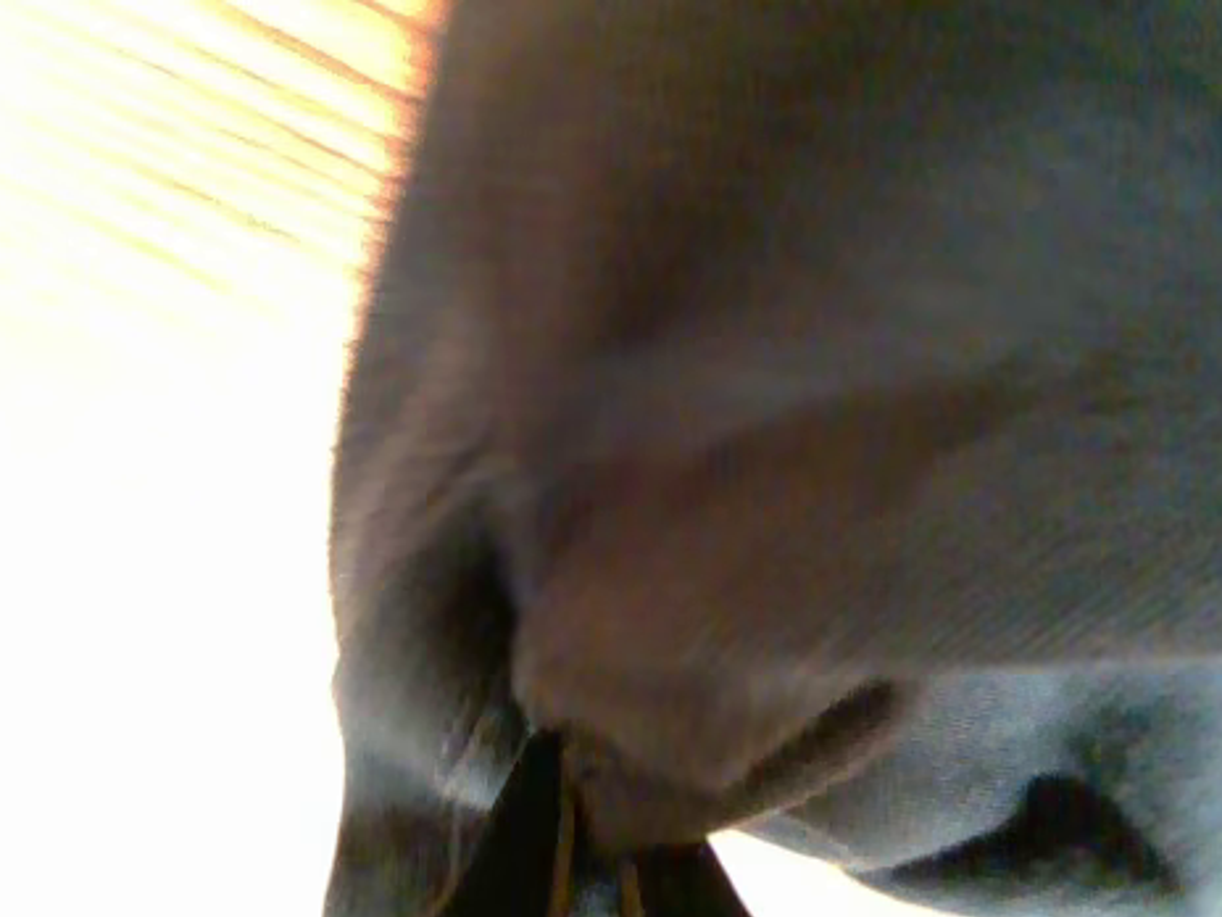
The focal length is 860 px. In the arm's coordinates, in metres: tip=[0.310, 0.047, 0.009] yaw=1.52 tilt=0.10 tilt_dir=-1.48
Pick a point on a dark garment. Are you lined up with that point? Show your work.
Dark garment: at (886, 499)
Going straight down, the gripper lands at: (602, 692)
Gap right in the picture ≈ 0.029 m
Gap up in the picture ≈ 0.031 m
Picture right, in the arm's axes = (cos(yaw), sin(yaw)) = (cos(1.52), sin(1.52)) = (0.051, 0.999)
Picture up, in the arm's axes = (-sin(yaw), cos(yaw)) = (-0.999, 0.051)
Move = gap right · picture right + gap up · picture up = 0.029 · (0.051, 0.999) + 0.031 · (-0.999, 0.051) = (-0.029, 0.031) m
New position = tip + move = (0.310, 0.047) + (-0.029, 0.031) = (0.281, 0.078) m
Distance to move = √((-0.029)² + 0.031²) = 0.042 m
Lined up (within 0.02 m)? 0.042 ≥ 0.02, so no
